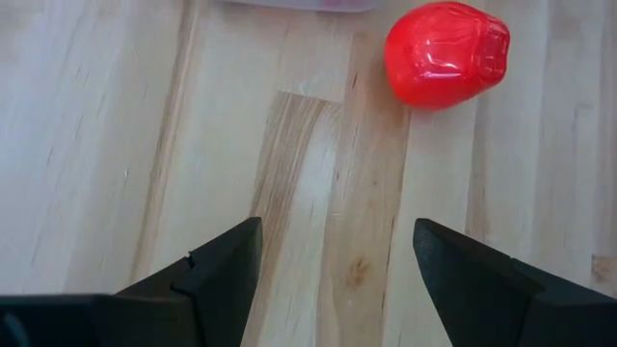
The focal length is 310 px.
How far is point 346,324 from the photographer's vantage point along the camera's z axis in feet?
0.59

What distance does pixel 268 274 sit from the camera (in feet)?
0.58

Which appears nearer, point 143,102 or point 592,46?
point 143,102

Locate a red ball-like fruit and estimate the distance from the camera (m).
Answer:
(445, 53), 0.151 m

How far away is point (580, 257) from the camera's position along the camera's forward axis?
0.678ft

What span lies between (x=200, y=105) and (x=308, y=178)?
7.5 centimetres

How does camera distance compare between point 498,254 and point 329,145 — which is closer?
point 498,254

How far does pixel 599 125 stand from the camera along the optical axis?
217mm

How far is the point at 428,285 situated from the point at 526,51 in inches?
8.01

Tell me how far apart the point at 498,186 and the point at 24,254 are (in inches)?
10.88

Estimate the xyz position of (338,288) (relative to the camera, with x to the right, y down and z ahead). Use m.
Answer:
(0.016, 0.065, 0.182)

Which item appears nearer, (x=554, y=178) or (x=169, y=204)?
(x=169, y=204)

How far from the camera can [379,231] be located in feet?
0.62

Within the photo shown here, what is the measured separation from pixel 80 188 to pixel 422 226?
0.571 ft

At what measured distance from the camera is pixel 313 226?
0.599 ft

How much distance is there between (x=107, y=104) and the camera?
0.17 meters

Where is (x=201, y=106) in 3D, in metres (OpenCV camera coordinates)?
(-0.064, -0.041, 0.180)

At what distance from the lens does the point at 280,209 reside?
0.18 metres
